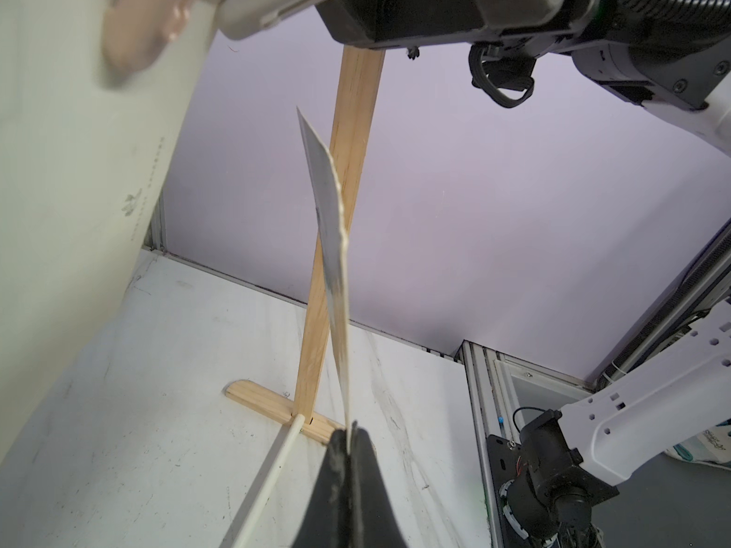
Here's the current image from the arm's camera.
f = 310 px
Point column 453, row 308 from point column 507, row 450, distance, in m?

0.255 m

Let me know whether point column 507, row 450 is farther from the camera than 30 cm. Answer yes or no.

Yes

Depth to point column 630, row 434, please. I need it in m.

0.316 m

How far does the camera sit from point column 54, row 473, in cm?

31.8 cm

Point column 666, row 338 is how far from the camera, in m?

0.591 m

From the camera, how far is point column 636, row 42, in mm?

163 mm

